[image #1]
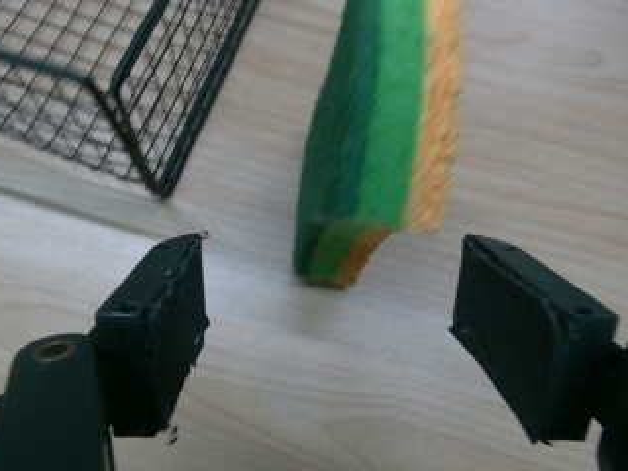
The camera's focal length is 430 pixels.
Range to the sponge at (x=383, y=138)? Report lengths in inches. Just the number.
3.6
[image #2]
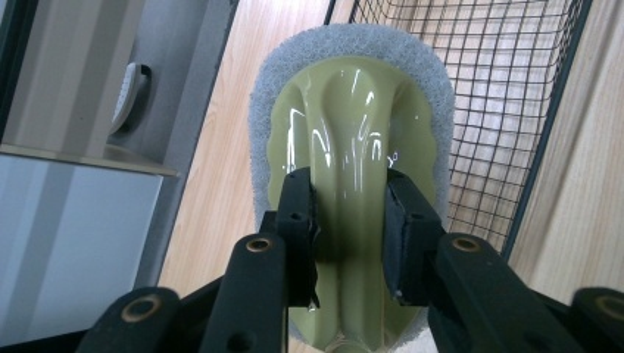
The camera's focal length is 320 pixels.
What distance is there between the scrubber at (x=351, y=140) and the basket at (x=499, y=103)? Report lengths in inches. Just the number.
8.7
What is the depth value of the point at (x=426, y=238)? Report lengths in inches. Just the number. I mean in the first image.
7.6
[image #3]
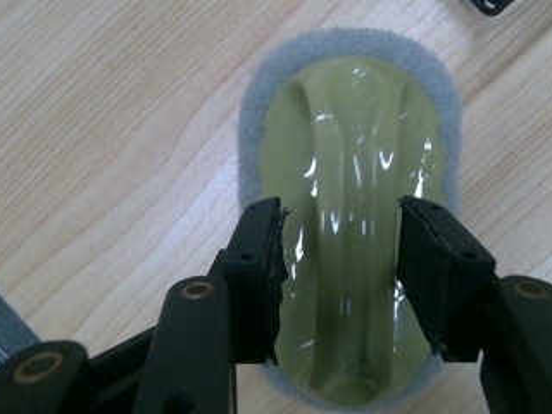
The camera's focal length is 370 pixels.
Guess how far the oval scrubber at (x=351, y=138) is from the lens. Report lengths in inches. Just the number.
3.7
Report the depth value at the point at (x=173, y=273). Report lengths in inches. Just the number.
6.3
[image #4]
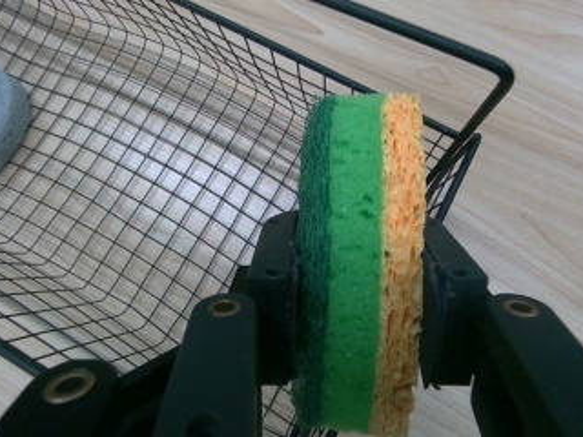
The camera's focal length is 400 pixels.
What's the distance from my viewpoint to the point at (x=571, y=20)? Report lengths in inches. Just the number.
9.1
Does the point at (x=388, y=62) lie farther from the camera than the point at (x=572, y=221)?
yes
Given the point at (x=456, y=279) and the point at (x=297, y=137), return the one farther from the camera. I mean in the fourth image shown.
point at (x=297, y=137)
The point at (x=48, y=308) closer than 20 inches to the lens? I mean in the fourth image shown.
yes
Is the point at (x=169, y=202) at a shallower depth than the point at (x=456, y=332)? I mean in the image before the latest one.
no
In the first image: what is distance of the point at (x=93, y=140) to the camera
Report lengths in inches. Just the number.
7.5
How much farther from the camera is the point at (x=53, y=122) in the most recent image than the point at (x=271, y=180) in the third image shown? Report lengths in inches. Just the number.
5.2
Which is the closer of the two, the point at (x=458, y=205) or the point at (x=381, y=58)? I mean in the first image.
point at (x=381, y=58)
